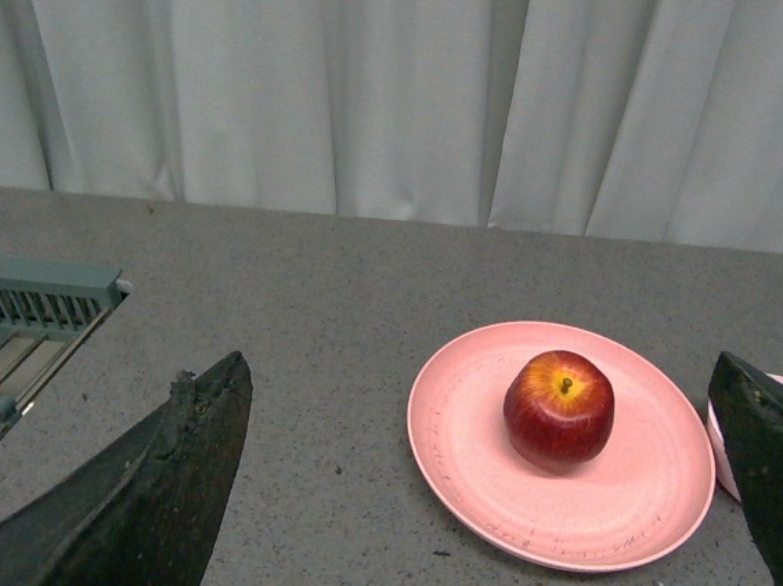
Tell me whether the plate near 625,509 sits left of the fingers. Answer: No.
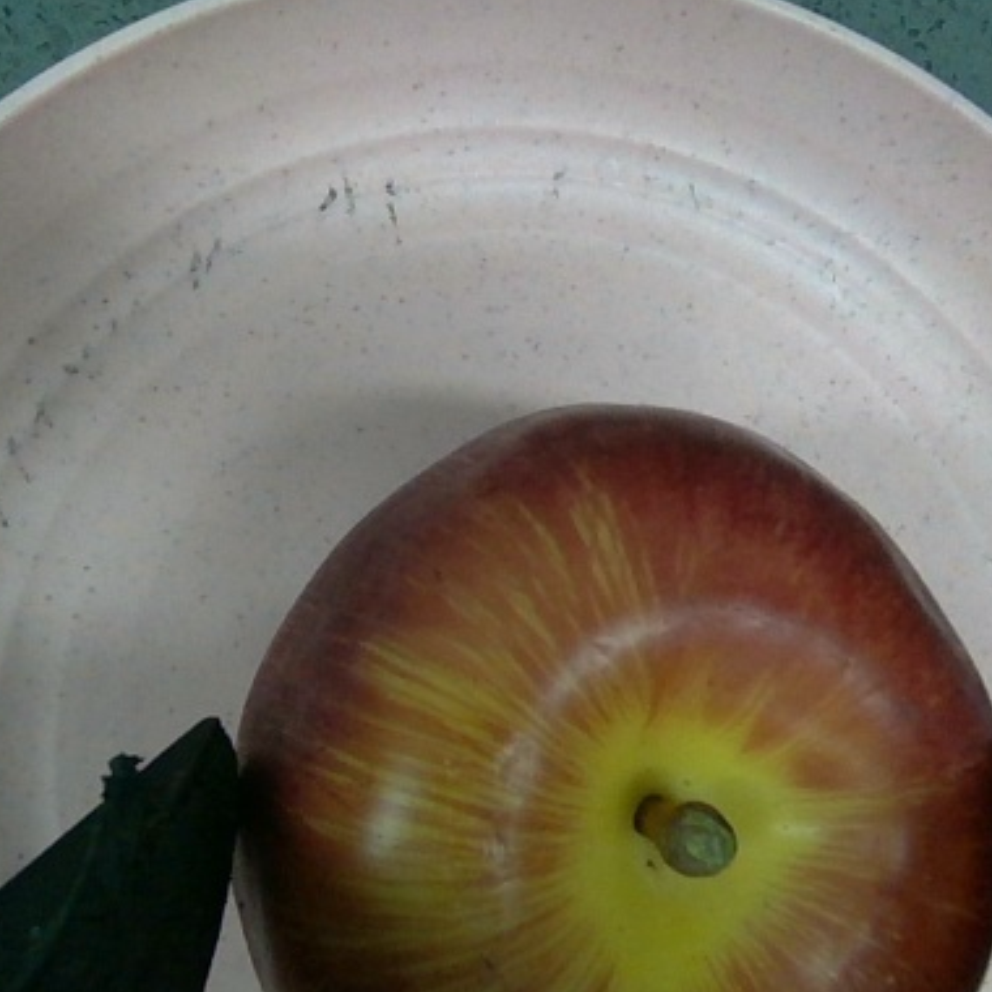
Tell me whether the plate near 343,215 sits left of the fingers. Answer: Yes.
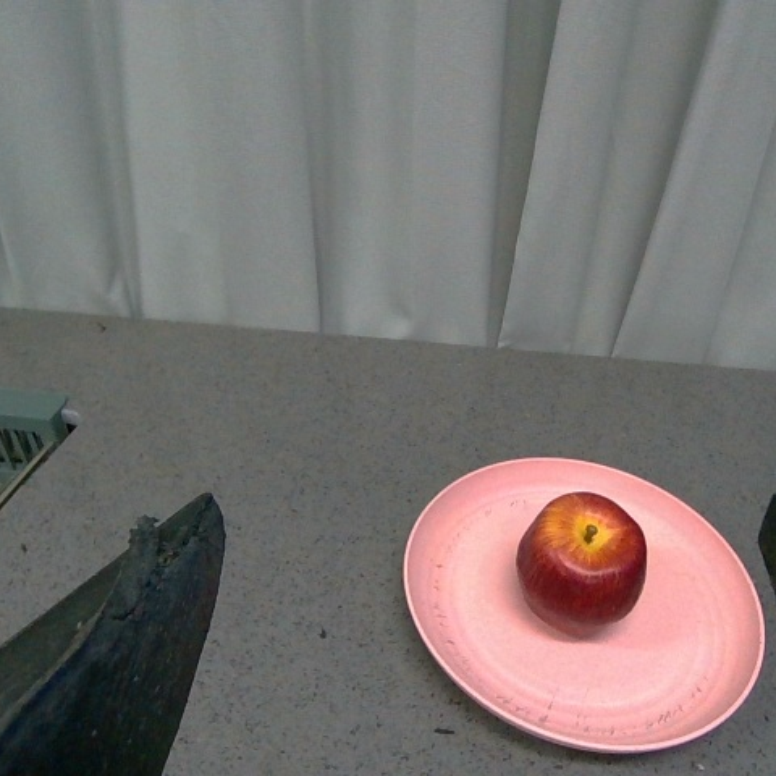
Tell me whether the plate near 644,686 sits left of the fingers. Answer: No.
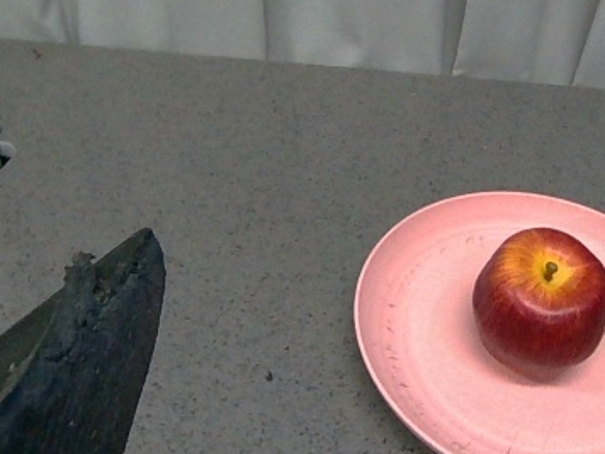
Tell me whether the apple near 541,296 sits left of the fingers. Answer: No.
